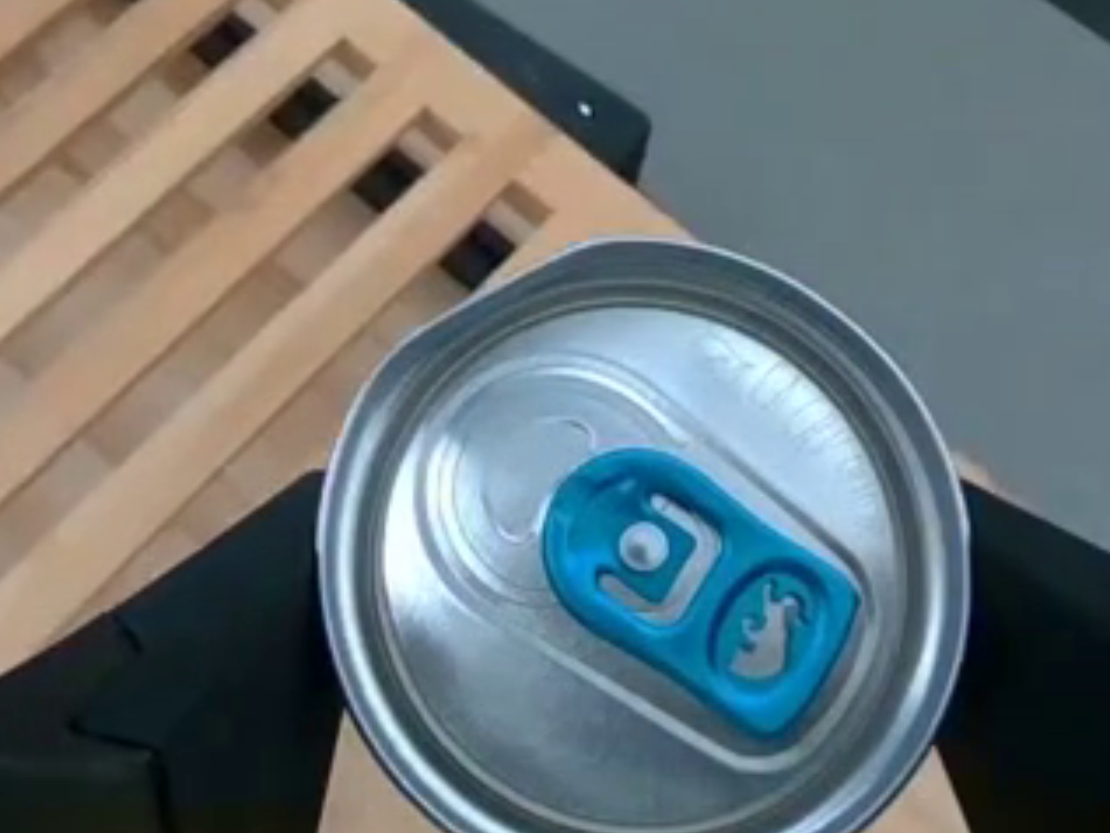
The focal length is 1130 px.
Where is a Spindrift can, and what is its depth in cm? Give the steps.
Location: (646, 516)
Edge pixels: (357, 723), (936, 433)
Apparent size = √((936 - 357)² + (723 - 433)²) = 648 px
True size ≈ 4.8 cm
Distance from the camera = focal length × true size / apparent size = 1130 × 4.8 / 648 = 8.4 cm
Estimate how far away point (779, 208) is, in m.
1.334
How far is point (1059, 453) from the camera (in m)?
1.231
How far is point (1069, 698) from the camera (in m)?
0.075
